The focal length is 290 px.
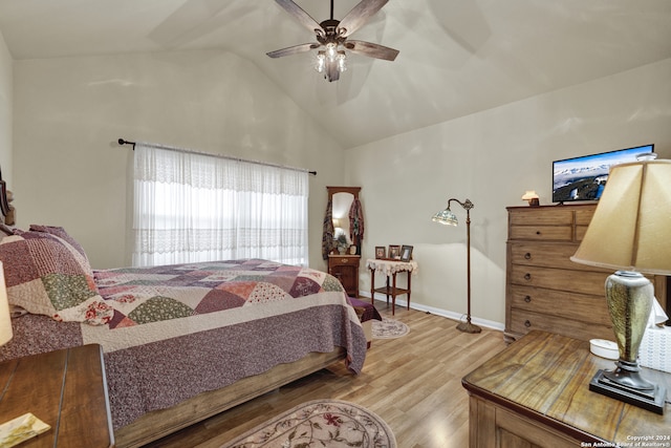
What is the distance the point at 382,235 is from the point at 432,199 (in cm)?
106

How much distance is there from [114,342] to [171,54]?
356 centimetres

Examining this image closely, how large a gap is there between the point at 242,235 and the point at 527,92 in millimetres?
3932

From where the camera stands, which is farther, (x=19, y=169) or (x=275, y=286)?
(x=19, y=169)

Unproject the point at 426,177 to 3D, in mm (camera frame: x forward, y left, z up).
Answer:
(4164, -1325, 674)

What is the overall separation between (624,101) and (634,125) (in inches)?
10.1

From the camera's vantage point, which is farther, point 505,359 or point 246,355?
point 246,355

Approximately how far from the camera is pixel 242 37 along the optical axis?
11.7 ft

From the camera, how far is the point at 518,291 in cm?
283

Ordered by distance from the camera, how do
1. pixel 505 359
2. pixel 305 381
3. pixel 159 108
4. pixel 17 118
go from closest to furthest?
pixel 505 359, pixel 305 381, pixel 17 118, pixel 159 108

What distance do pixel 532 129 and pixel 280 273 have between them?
3160 millimetres

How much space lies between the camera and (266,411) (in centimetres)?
188

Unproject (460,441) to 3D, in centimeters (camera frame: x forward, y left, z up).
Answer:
(166, -73, -126)

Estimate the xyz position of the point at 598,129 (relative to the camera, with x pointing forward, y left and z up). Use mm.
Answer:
(2793, -2573, 924)

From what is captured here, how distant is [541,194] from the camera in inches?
122

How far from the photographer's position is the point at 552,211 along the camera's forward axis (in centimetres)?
263

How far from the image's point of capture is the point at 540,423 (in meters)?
0.83

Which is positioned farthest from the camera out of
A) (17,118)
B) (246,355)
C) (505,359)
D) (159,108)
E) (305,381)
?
(159,108)

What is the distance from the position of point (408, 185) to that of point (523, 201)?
1578 millimetres

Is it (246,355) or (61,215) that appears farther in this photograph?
(61,215)

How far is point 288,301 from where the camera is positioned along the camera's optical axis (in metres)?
2.00

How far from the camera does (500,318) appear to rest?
3.39m

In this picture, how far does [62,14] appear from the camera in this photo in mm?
2289
